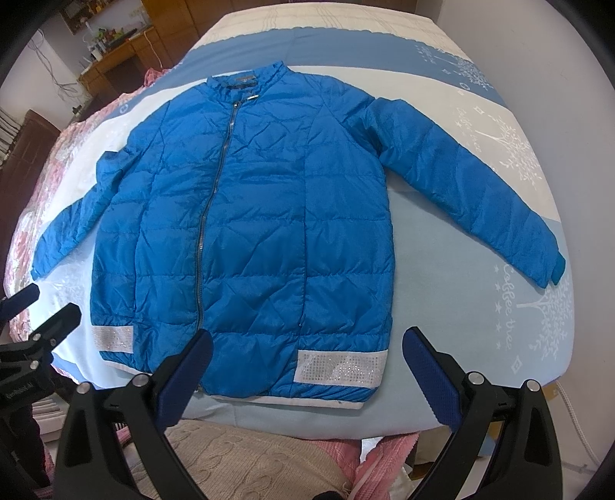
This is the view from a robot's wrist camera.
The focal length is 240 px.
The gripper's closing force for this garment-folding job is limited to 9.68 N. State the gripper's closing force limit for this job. 9.68 N
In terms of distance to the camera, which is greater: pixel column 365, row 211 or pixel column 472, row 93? pixel column 472, row 93
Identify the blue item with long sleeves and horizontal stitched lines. It is a quilted jacket.
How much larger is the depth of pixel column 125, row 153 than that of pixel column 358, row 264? 3.0 inches
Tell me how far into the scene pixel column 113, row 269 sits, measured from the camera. 10.1 inches
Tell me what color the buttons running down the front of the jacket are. The jacket has no buttons down its front; it closes with a zipper.
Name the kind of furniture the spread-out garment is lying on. A bed
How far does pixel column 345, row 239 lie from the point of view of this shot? 9.7 inches
